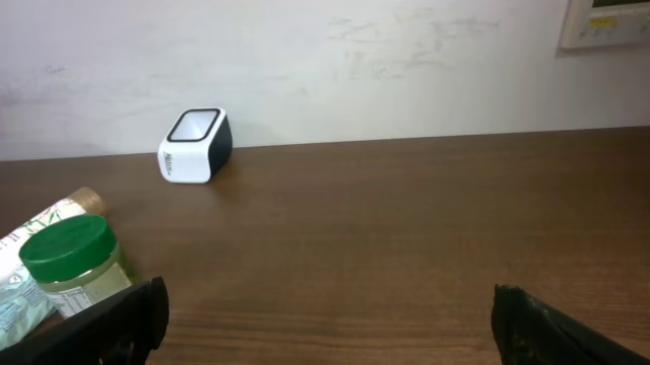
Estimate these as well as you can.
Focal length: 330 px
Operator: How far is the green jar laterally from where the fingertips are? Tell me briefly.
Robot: Approximately 20.4 cm left.
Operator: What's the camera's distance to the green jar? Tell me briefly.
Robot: Its depth is about 26.7 cm.
